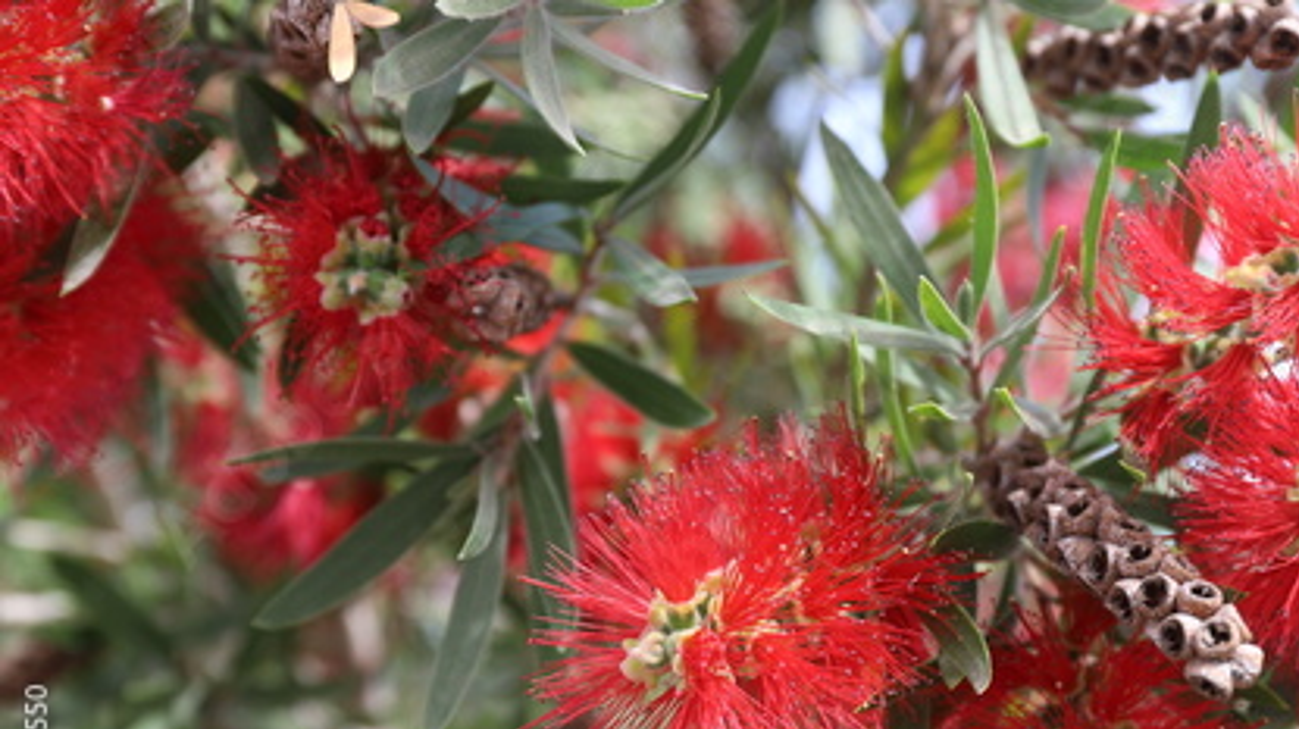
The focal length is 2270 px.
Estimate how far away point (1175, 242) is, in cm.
34.6
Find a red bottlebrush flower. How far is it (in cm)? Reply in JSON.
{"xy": [743, 614], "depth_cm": 32.5}
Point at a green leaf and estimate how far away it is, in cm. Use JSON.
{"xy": [467, 621], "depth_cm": 36.6}
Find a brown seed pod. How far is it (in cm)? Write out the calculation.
Location: (1119, 564)
Edge pixels: (990, 452), (1256, 677)
Span in the image = sqrt((1256 - 990)^2 + (677 - 452)^2) = 348 px
True span: about 4.9 cm
Depth = focal length * true span / span in the image = 2270 * 4.9 / 348 = 32.0 cm
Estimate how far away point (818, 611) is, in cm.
32.9
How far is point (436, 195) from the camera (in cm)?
36.4
